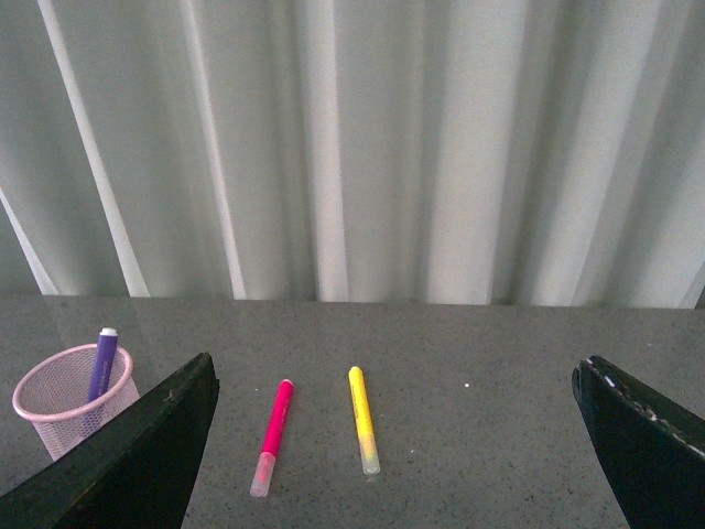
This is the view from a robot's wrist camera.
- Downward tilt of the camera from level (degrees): 28 deg
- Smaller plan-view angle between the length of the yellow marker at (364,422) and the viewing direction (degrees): 6 deg
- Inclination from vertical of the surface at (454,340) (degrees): 90 deg
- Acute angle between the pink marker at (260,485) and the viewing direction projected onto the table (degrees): 5 deg
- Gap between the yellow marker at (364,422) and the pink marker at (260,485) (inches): 2.4 inches
